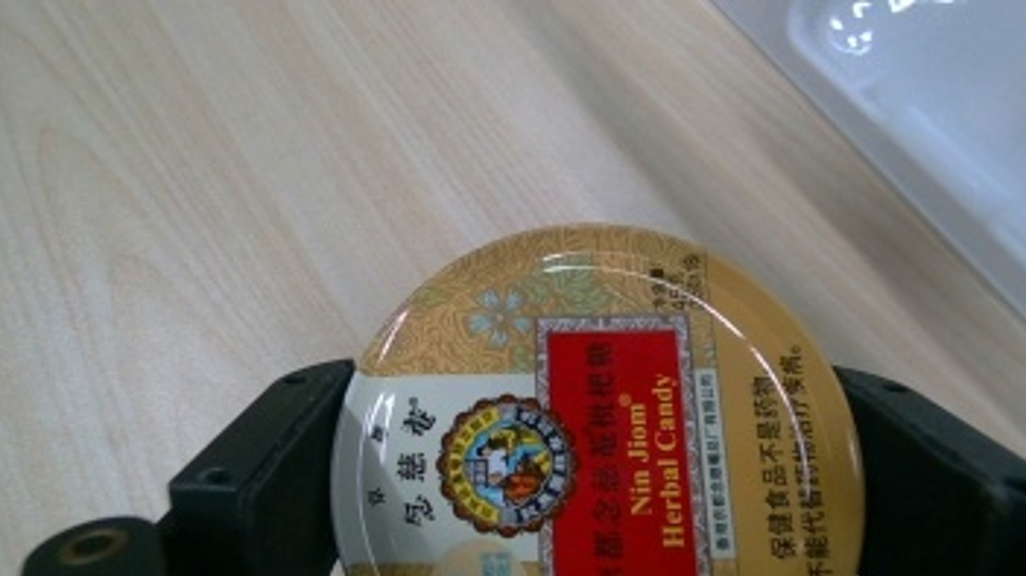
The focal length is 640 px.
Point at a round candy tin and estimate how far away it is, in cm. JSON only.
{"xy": [600, 492], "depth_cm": 7.6}
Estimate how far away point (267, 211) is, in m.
0.15
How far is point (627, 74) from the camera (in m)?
0.16
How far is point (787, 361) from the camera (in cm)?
7.9
